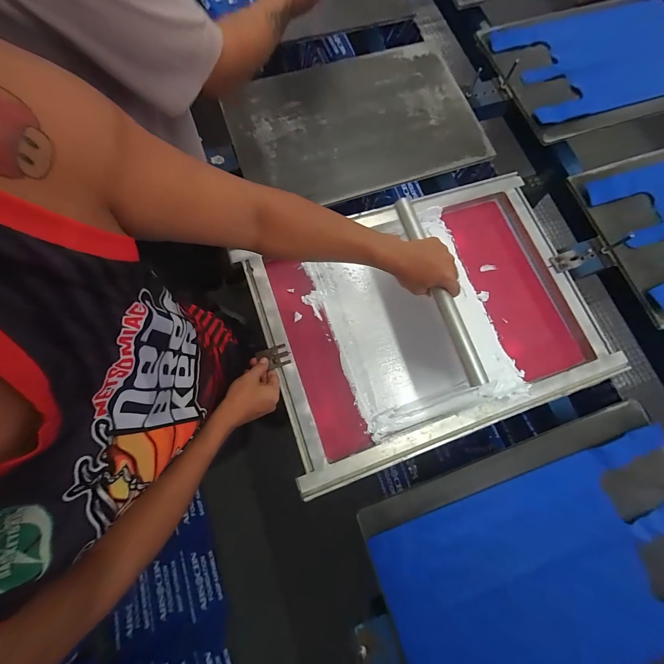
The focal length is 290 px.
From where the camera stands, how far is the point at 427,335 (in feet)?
2.297

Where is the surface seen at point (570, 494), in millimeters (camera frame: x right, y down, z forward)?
(440, 301, 536)

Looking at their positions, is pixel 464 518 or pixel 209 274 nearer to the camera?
pixel 464 518

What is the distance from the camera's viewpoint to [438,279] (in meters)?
0.432

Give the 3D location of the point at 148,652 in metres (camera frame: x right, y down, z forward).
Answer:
(-0.702, 1.225, 1.108)

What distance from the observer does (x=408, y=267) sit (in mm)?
427

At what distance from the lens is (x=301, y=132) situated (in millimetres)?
711

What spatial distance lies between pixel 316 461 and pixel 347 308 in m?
0.287

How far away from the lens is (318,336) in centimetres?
56.8

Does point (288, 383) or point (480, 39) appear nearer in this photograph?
point (288, 383)

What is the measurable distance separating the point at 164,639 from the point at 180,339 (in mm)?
1518

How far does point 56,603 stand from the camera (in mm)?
220

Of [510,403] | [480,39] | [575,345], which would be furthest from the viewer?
[480,39]

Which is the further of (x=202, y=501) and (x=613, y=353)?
(x=202, y=501)

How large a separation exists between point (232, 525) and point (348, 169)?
1.386 metres

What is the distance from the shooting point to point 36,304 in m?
0.173

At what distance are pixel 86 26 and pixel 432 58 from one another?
2.707ft

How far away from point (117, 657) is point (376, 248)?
1.675 metres

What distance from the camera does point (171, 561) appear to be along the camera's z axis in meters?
1.180

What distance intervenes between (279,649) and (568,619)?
123.8 centimetres

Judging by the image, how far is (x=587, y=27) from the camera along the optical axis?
2.614 feet

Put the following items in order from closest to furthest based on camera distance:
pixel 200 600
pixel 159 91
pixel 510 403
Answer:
1. pixel 159 91
2. pixel 510 403
3. pixel 200 600

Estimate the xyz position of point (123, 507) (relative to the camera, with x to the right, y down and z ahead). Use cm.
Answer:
(-18.3, 15.5, 25.5)
